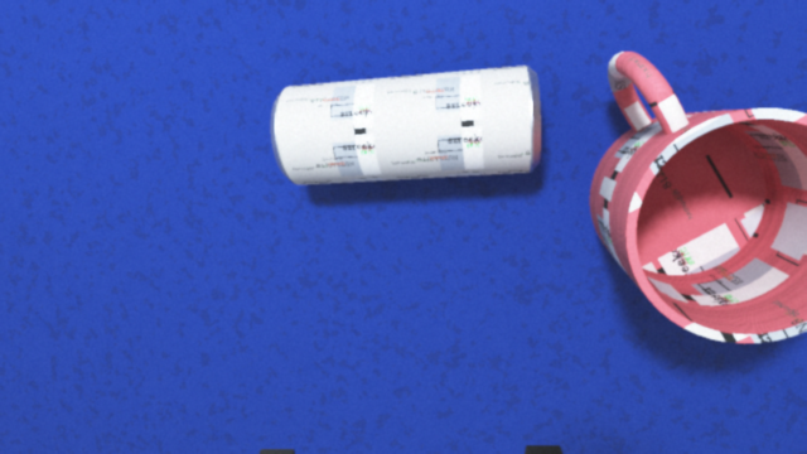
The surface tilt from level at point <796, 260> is 90°.
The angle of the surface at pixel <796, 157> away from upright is 0°.
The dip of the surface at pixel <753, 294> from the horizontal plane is 90°.
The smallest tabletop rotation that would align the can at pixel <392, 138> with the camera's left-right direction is 4°.
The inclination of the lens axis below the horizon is 76°.
